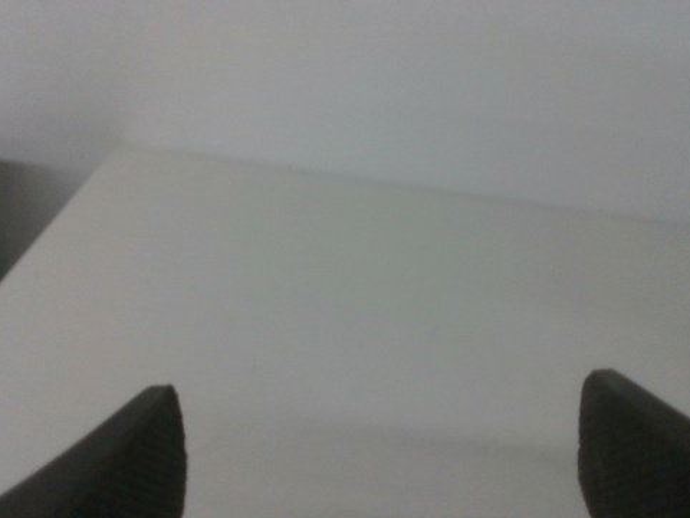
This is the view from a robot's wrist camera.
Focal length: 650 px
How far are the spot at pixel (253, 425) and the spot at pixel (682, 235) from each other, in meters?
0.510 m
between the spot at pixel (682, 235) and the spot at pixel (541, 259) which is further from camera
The spot at pixel (682, 235)
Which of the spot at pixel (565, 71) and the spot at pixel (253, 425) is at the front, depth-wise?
The spot at pixel (253, 425)
